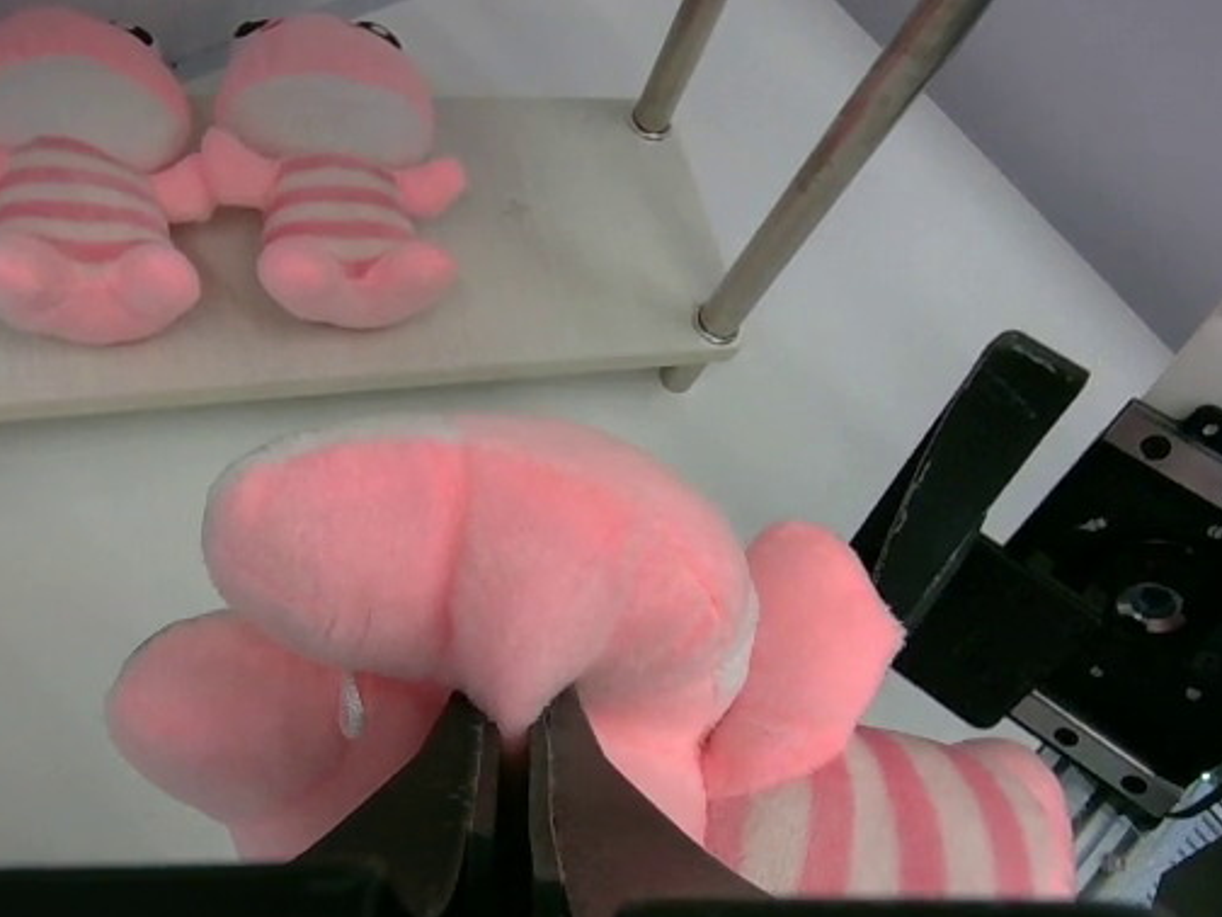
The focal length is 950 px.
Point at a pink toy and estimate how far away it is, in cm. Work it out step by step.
Pixel: (321, 137)
Endpoints: (245, 206), (432, 127)
Apparent size = √((432 - 245)² + (206 - 127)²) = 203 px
Physical size ≈ 10.9 cm
Distance = focal length × physical size / apparent size = 950 × 10.9 / 203 = 51.0 cm
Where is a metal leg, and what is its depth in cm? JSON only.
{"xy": [893, 81], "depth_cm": 41.1}
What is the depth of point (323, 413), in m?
0.575
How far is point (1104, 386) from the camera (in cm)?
74.3
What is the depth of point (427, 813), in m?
0.091
